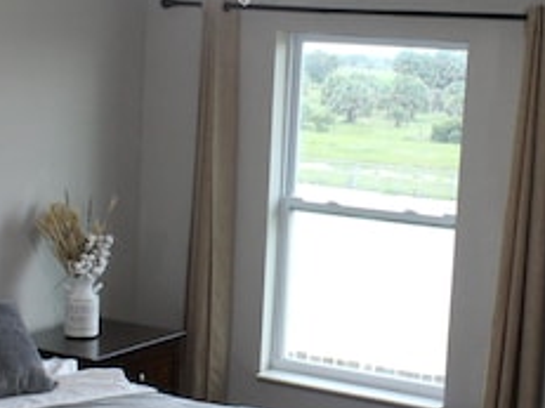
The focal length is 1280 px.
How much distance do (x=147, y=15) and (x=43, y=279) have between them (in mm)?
1362

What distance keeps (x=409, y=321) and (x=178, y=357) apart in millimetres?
1034

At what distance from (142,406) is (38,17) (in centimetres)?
191

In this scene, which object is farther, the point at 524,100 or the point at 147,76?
the point at 147,76

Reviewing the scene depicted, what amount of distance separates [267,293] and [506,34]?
1.62 metres

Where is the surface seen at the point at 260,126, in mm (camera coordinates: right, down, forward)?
(-52, -353, 5837)

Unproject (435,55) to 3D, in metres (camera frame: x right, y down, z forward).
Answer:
(0.70, -0.64, 5.53)

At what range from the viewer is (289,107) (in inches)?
232

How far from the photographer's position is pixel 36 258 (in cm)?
556

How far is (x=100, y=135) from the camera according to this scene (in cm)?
588

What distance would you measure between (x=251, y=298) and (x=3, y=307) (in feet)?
5.26

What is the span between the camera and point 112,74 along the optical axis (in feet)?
19.4

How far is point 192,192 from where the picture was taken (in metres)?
6.03

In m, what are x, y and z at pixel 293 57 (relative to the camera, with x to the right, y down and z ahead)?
(0.10, -0.67, 5.85)

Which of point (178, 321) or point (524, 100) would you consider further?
point (178, 321)

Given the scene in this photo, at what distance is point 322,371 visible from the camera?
5.93 metres

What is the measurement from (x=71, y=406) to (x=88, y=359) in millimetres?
824

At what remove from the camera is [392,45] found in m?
5.61

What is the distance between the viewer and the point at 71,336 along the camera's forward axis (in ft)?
17.8

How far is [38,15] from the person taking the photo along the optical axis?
17.8 feet
